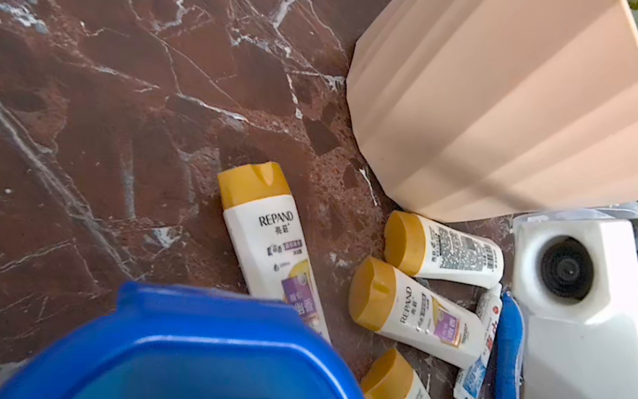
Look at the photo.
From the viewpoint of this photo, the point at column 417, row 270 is 331 mm away.
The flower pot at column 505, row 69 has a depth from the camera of 242 mm.
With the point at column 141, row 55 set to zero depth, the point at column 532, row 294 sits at -96 mm.
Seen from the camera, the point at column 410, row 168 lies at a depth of 316 mm.
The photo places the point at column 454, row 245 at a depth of 354 mm.
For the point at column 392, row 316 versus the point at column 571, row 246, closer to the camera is the point at column 571, row 246.
